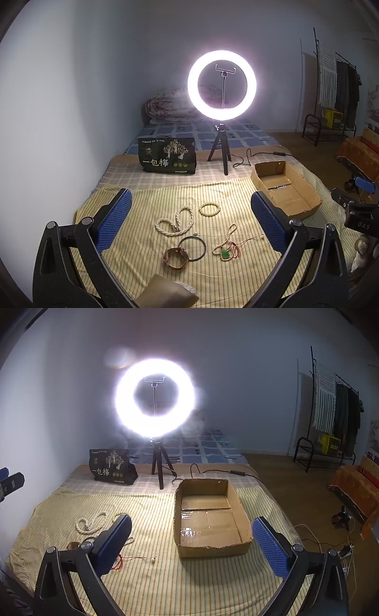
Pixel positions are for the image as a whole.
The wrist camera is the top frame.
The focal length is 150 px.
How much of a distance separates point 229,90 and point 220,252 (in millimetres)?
520

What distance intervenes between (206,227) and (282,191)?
1.020 feet

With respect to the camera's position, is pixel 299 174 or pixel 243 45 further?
pixel 243 45

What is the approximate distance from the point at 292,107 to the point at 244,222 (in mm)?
2206

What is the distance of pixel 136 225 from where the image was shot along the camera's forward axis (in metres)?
0.364

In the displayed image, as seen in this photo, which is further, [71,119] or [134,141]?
[134,141]

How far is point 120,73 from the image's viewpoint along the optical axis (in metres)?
0.760

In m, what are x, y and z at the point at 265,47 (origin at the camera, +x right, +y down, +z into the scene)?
(1.006, -1.372, 1.394)

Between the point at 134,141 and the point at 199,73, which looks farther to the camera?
the point at 134,141

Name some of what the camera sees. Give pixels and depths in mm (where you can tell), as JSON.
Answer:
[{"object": "pearl necklace", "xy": [192, 219]}, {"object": "striped sheet", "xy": [147, 260], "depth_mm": 268}]

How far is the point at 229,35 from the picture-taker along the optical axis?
4.392ft

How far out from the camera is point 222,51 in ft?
1.311

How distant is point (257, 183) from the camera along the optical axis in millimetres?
466

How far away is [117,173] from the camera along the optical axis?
0.607m

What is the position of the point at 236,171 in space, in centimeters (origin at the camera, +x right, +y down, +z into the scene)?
(19.8, 9.4, 59.2)

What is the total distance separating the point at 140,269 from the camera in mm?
245

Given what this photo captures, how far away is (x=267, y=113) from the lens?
184.8 cm

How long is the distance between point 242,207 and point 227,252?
0.163 metres
